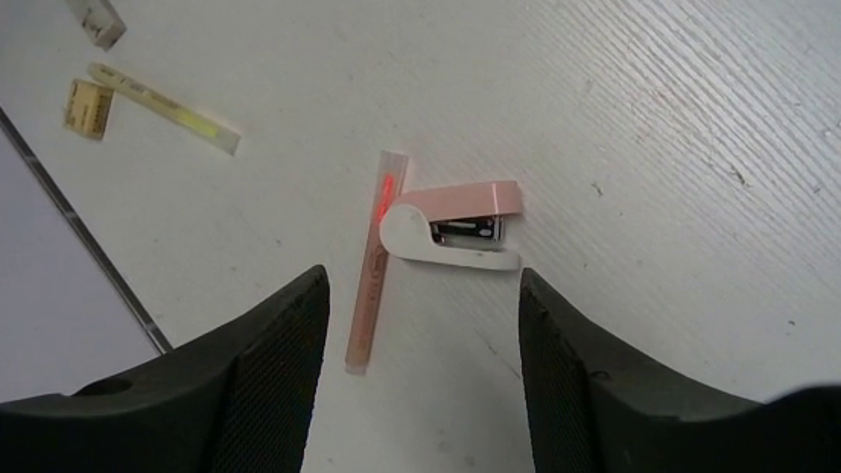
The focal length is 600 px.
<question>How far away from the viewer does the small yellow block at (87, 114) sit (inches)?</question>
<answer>roughly 14.5 in</answer>
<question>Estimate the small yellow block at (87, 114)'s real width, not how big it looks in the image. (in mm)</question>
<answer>roughly 25 mm</answer>
